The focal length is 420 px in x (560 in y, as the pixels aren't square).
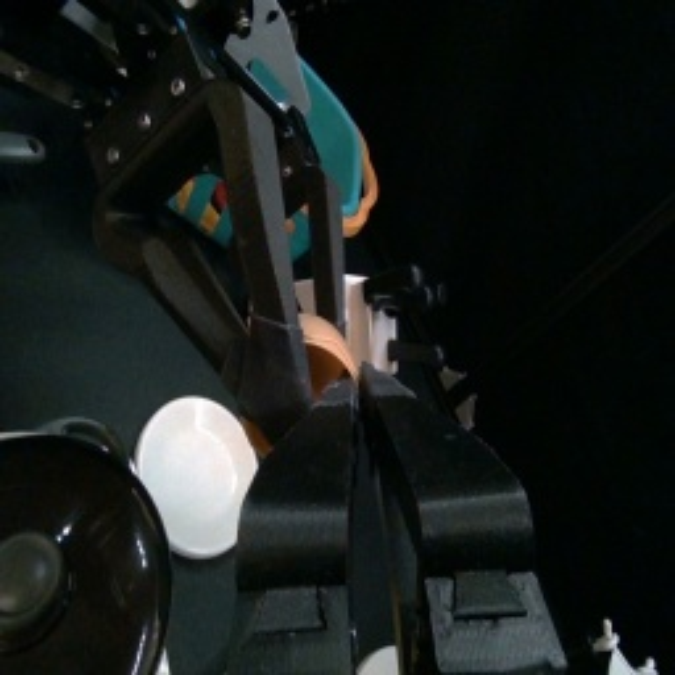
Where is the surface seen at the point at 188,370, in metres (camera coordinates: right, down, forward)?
(-0.144, 0.023, 0.400)

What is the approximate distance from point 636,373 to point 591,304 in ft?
0.33

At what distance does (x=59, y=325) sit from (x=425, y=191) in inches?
26.83

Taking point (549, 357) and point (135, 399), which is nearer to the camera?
point (135, 399)

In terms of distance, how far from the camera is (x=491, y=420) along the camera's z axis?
2.578ft

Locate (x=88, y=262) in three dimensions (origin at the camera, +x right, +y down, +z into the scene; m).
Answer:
(-0.236, -0.054, 0.390)

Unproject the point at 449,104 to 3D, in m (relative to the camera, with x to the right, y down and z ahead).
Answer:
(0.216, -0.337, 0.789)

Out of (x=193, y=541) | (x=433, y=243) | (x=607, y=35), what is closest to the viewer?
(x=193, y=541)

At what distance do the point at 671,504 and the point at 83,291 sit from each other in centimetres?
79.6

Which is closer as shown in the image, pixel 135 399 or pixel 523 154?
pixel 135 399

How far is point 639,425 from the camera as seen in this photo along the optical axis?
62.9cm

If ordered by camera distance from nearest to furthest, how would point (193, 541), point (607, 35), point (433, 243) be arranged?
point (193, 541)
point (607, 35)
point (433, 243)

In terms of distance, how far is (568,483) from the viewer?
706 millimetres

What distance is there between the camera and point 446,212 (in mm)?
815

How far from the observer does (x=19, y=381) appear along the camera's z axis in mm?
307

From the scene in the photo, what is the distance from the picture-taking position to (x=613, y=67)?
61.3cm

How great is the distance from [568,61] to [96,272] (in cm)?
70.9

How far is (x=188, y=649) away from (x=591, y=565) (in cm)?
67.8

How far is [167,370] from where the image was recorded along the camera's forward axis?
38.7 cm

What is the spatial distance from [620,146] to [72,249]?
73.0 cm

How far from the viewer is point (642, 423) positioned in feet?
2.06

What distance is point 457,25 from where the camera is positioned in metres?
0.76
